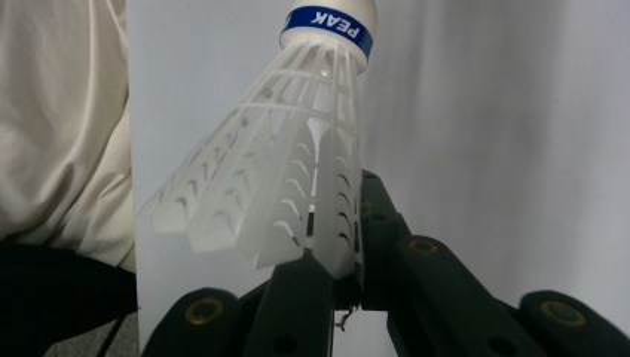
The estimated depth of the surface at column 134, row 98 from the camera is 7.7 in.
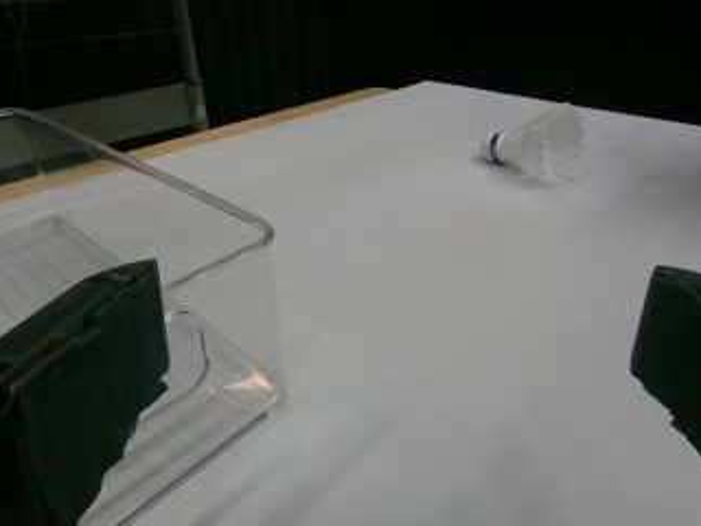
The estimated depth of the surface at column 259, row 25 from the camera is 58.9 in.
